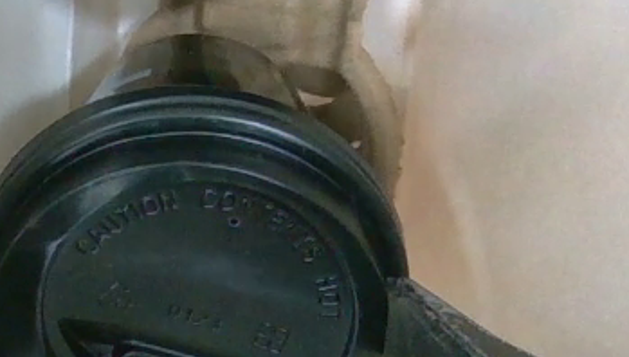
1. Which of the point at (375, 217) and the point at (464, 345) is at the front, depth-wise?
the point at (464, 345)
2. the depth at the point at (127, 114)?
about 13.4 cm
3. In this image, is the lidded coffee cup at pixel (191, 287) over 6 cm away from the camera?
yes
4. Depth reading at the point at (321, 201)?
about 13.8 cm
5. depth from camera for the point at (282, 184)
about 13.5 cm
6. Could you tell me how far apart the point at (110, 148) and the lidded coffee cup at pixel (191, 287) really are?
about 3.0 cm
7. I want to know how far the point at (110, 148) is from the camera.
about 13.3 cm
